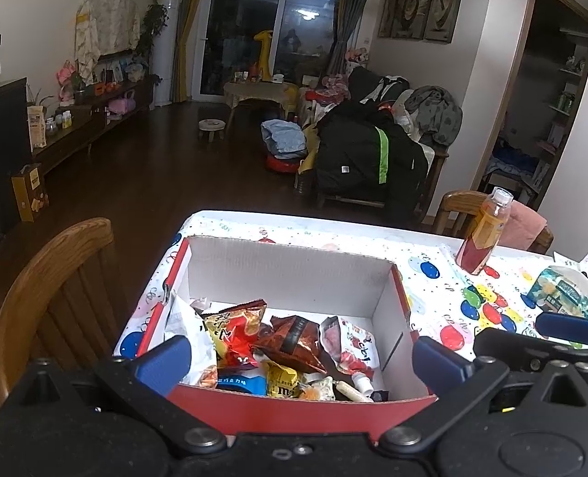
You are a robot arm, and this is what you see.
In terms of depth, which comes first from the camera: the spot at column 388, row 6 or the spot at column 102, row 253?
Answer: the spot at column 102, row 253
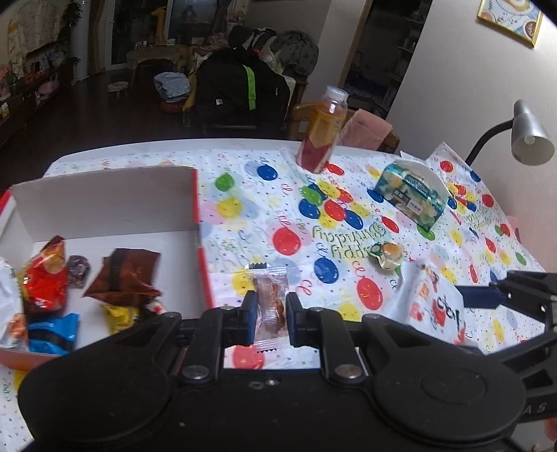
In terms of depth, which comes first from the camera: the spot at column 281, row 214 or the spot at column 204, row 102?
Answer: the spot at column 281, row 214
